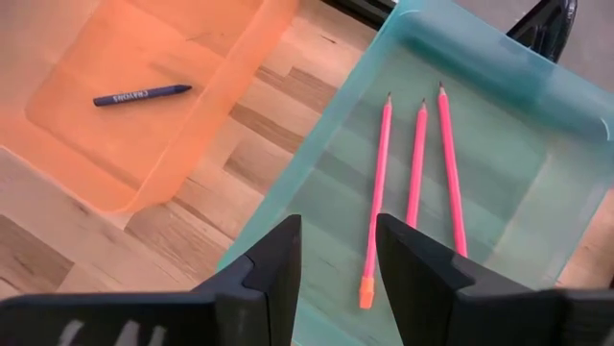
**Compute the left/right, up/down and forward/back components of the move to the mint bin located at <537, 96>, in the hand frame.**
17.3 centimetres to the right; 2.6 centimetres up; 16.4 centimetres forward

